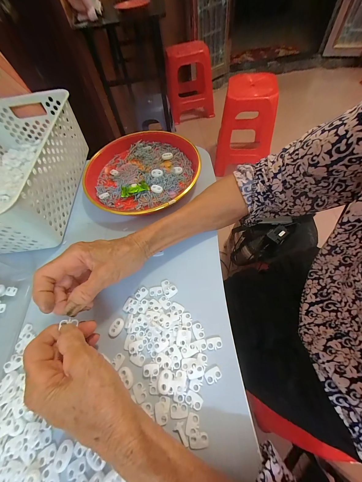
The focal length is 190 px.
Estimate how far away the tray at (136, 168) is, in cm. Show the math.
Edge pixels: (84, 171), (200, 171)
True size ≈ 22.4 cm
Size in the image = 200 − 84 = 116 px
Depth = focal length × true size ÷ size in the image = 190 × 22.4 ÷ 116 = 36.7 cm
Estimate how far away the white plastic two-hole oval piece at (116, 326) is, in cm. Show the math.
Edge pixels: (121, 318), (110, 337)
True size ≈ 2.8 cm
Size in the image = √((121 − 110)² + (337 − 318)²) = 22 px
Depth = focal length × true size ÷ size in the image = 190 × 2.8 ÷ 22 = 24.2 cm
